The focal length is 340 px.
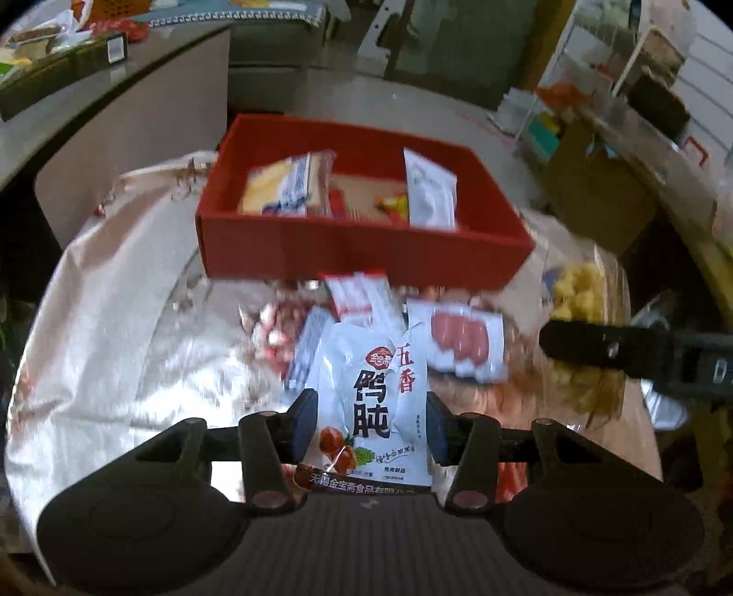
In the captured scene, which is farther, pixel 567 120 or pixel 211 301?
pixel 567 120

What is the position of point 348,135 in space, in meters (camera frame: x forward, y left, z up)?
(0.342, 0.024, 0.204)

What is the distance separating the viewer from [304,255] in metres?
0.250

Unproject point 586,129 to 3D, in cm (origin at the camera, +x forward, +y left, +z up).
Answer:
(64.7, -55.8, 48.6)

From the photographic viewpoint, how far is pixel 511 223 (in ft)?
0.999

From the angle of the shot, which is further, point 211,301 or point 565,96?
point 565,96

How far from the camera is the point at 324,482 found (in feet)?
0.399

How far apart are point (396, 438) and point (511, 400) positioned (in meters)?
0.173

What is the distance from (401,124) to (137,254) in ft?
3.816

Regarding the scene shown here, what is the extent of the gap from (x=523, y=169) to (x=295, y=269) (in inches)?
50.03

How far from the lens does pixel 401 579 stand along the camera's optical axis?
0.133 feet

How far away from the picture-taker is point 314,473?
0.407ft

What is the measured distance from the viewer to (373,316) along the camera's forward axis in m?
0.237

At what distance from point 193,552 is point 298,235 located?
8.50 inches

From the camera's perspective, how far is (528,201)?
102.5 centimetres

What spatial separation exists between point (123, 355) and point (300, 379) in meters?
0.139

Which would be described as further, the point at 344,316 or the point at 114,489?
the point at 344,316

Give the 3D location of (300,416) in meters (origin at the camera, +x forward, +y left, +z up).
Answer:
(0.113, 0.024, -0.034)

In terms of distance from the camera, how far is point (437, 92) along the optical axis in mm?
1547

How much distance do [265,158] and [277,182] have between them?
8.6 centimetres

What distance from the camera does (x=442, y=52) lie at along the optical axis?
1375 mm

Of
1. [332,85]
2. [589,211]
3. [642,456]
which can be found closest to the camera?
[642,456]

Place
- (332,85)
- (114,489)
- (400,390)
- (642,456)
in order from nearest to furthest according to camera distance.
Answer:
(114,489)
(400,390)
(642,456)
(332,85)
